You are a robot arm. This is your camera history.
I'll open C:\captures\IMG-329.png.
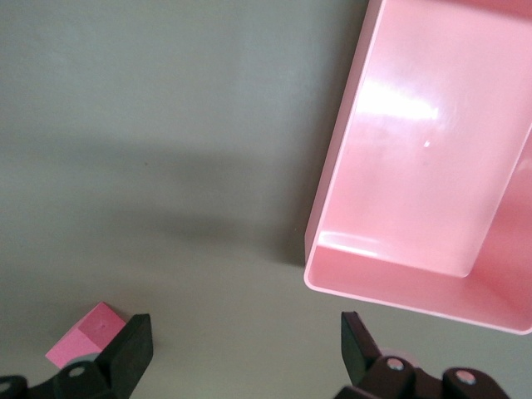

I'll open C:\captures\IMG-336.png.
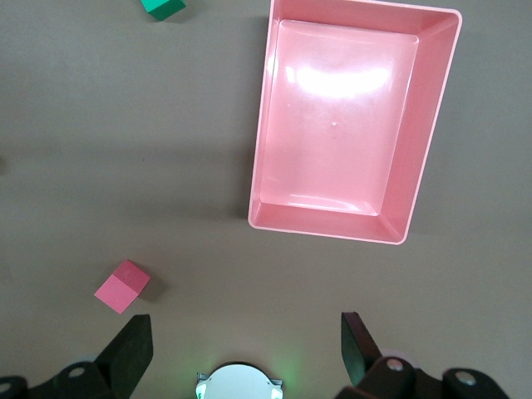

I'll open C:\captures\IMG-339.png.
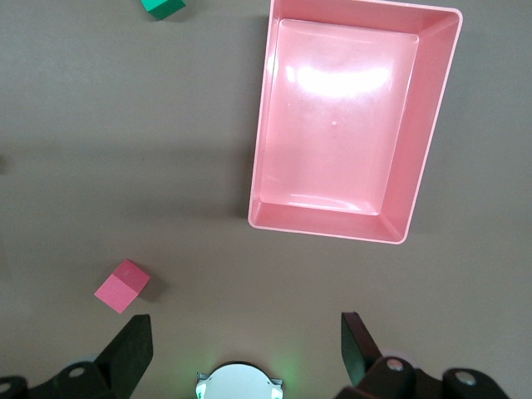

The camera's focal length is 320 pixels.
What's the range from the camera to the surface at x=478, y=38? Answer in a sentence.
The depth is 488 mm.

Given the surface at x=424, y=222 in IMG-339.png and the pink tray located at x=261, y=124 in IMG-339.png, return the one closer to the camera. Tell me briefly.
The pink tray located at x=261, y=124 in IMG-339.png.

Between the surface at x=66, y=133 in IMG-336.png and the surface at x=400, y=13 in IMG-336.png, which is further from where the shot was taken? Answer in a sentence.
The surface at x=66, y=133 in IMG-336.png, it's more distant.

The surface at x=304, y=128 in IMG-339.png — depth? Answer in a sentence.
I'd say 537 mm.

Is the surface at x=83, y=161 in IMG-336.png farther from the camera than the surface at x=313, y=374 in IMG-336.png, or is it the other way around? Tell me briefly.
the surface at x=313, y=374 in IMG-336.png

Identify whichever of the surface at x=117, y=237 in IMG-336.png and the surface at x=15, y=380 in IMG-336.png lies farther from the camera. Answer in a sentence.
The farther one is the surface at x=117, y=237 in IMG-336.png.

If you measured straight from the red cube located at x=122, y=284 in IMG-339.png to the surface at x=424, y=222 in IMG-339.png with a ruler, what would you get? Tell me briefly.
Roughly 555 mm in a straight line.

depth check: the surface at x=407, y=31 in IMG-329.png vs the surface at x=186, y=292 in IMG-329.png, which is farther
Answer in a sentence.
My answer is the surface at x=186, y=292 in IMG-329.png.

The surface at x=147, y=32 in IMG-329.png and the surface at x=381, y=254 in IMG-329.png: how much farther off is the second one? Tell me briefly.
Around 60 mm deeper.

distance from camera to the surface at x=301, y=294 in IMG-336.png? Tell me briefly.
Approximately 631 mm.

